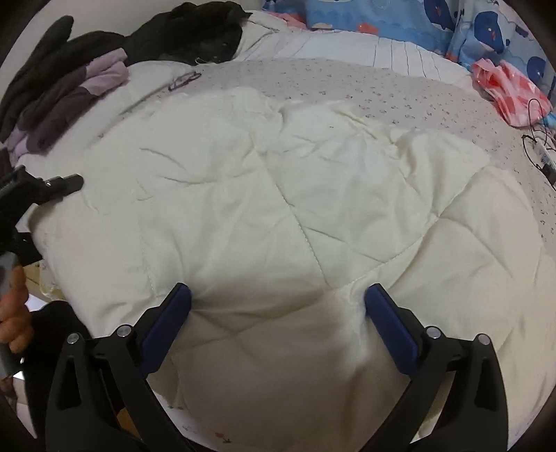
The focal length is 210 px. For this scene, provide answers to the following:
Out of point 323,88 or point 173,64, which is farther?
point 173,64

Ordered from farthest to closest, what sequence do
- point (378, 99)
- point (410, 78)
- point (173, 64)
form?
point (173, 64), point (410, 78), point (378, 99)

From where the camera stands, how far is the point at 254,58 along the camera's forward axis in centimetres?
53.9

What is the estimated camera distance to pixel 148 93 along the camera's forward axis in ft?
1.346

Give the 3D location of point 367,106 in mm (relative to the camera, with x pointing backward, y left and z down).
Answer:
(-302, -156, -207)

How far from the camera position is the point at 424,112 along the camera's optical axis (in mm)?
286

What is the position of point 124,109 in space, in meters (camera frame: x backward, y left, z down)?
(-0.362, 0.371, -0.285)

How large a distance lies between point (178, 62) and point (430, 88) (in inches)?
30.84

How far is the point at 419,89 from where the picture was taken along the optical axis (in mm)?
347

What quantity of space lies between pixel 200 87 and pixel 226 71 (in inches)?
5.15

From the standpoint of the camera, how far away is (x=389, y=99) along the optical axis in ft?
1.031

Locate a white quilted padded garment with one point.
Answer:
(278, 195)

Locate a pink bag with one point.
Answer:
(511, 90)

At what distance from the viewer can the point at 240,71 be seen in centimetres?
47.3

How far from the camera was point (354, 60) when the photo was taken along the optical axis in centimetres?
45.8

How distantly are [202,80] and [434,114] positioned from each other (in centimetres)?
57.8

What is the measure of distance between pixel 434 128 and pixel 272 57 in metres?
0.532

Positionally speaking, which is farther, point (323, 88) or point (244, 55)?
point (244, 55)

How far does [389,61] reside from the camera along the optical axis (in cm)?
44.0
